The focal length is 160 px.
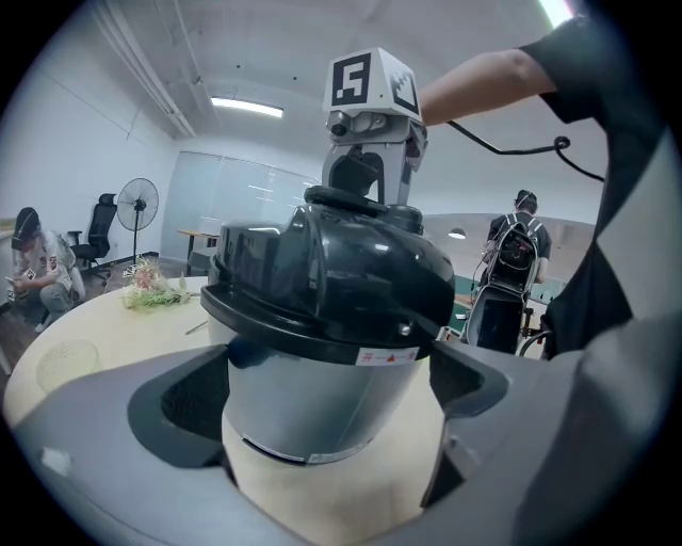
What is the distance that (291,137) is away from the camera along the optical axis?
125.52 inches

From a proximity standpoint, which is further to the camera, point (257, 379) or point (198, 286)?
point (198, 286)

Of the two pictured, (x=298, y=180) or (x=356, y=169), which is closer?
(x=356, y=169)

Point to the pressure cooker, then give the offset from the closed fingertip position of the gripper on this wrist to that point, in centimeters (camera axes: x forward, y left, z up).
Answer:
[319,401], offset (-3.3, 1.9, -2.1)

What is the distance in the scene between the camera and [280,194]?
11.439 ft

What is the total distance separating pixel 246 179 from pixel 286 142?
133.3 cm

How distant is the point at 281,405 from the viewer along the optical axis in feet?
0.25

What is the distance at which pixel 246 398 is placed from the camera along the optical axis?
8.2 cm

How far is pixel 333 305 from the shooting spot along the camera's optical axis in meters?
0.07

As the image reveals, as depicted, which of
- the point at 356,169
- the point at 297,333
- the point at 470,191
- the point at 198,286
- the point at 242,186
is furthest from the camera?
the point at 242,186

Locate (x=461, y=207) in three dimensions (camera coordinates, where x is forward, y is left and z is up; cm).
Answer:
(266.7, -252.1, 129.6)

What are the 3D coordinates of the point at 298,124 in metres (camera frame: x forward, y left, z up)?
(3.138, 0.986, 3.697)

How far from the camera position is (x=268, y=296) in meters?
0.07

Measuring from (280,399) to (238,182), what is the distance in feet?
13.99

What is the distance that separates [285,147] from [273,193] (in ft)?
3.97

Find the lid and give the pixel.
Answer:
[330, 283]

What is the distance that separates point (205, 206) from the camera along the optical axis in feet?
9.33

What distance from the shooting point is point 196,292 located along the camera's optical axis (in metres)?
0.43

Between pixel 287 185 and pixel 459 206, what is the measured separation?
152.79 inches
